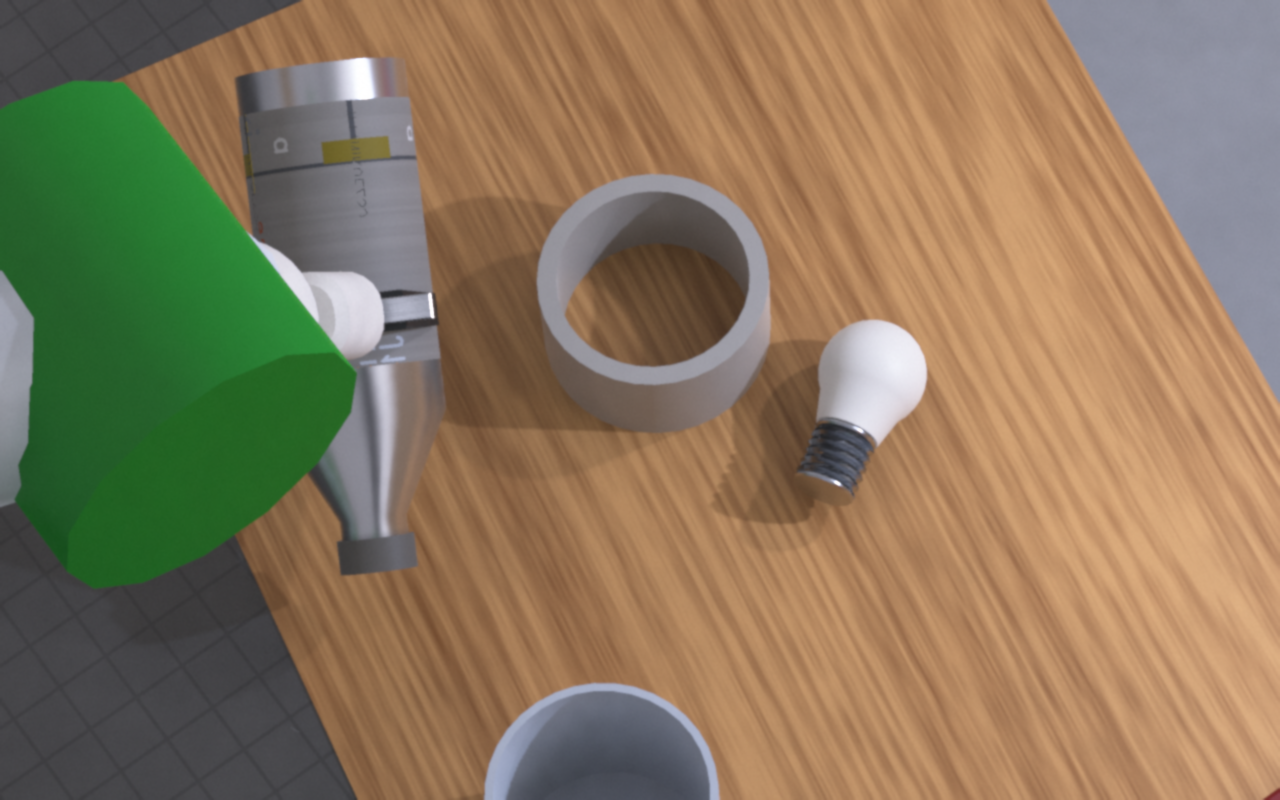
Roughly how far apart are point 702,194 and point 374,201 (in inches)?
5.84

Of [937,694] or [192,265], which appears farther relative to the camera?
[937,694]

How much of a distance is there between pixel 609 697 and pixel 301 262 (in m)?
0.20

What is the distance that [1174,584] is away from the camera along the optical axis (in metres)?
1.72

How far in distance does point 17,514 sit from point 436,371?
192mm

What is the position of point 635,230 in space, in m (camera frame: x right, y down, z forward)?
(-0.002, -0.068, 1.778)

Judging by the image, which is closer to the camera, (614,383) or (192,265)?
(192,265)

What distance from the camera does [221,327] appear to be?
134.8cm

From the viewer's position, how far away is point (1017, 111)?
5.933ft

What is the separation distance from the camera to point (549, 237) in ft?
5.71

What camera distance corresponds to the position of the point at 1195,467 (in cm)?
174.3

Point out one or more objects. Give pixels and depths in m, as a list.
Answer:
- bottle [369, 227]: 1.664 m

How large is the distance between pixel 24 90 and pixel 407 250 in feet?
0.79

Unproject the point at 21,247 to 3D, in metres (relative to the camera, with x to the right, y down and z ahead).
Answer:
(-0.190, -0.047, 1.356)

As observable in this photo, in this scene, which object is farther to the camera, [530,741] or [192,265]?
[530,741]

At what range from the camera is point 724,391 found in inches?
68.61

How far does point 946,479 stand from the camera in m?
1.75

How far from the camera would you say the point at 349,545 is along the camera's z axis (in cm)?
168.4
